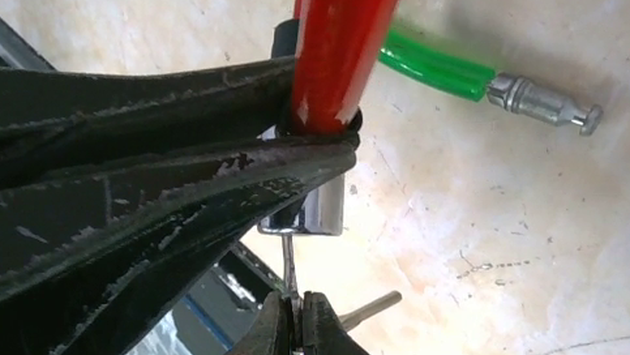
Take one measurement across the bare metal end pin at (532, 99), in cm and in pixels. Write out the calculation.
True span: about 3.3 cm
Endpoints: (490, 85), (599, 121)
Span in the image = sqrt((599 - 490)^2 + (121 - 85)^2) = 115 px
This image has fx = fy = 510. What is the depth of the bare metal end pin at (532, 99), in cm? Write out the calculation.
Depth = focal length * true span / span in the image = 510 * 3.3 / 115 = 14.6 cm
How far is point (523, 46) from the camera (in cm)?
15.5
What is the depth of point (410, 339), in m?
0.241
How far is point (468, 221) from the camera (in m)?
0.193
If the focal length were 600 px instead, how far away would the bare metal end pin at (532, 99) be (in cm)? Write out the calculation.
Depth = focal length * true span / span in the image = 600 * 3.3 / 115 = 17.2 cm
